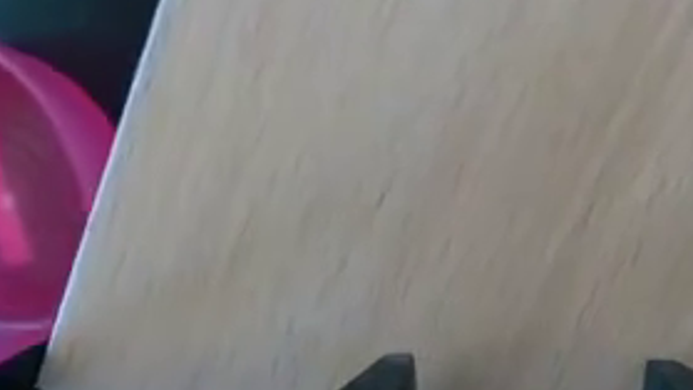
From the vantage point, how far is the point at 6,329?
0.275 meters

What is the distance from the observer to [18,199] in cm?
28.4

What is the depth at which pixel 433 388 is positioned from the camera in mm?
119

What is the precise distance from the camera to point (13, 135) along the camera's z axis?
279mm

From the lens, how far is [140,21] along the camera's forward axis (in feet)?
0.871

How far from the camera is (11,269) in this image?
11.15 inches

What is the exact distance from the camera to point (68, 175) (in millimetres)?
275

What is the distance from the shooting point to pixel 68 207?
277 mm

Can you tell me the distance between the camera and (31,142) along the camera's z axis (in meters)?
0.278
